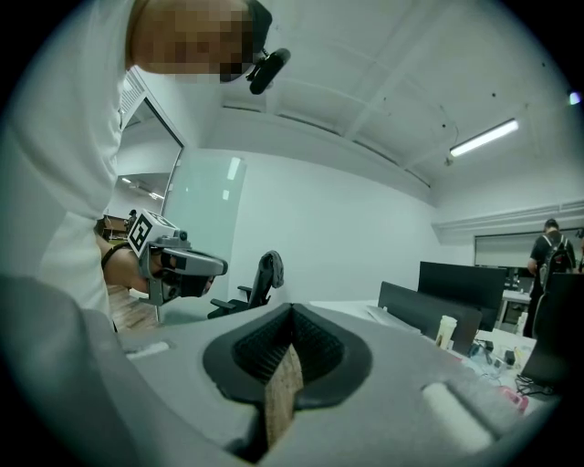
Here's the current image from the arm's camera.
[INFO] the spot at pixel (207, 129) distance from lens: 182 centimeters
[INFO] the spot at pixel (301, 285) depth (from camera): 182 centimeters
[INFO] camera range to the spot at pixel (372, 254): 205 centimeters
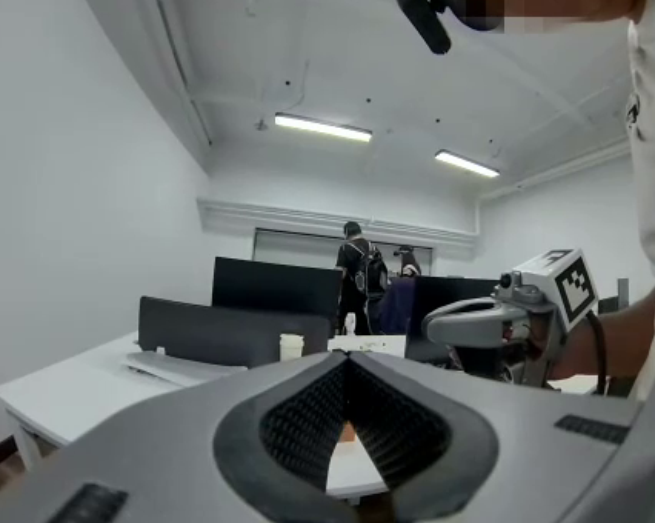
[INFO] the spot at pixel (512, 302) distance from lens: 22 centimeters
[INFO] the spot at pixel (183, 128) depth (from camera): 261 centimeters
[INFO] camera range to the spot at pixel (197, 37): 177 centimeters
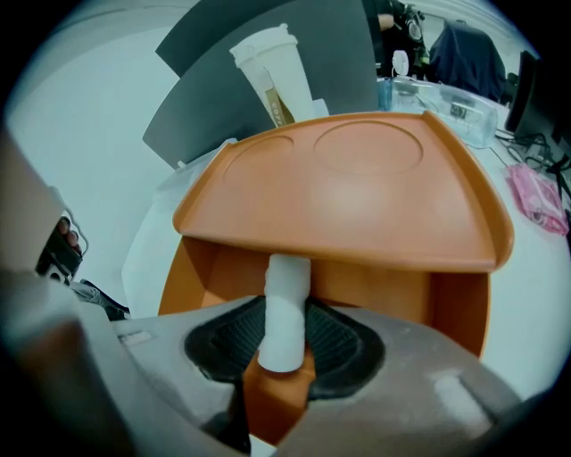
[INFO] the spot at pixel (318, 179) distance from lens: 9 centimeters
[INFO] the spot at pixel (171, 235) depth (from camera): 29 centimeters
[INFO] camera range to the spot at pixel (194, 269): 14 centimeters
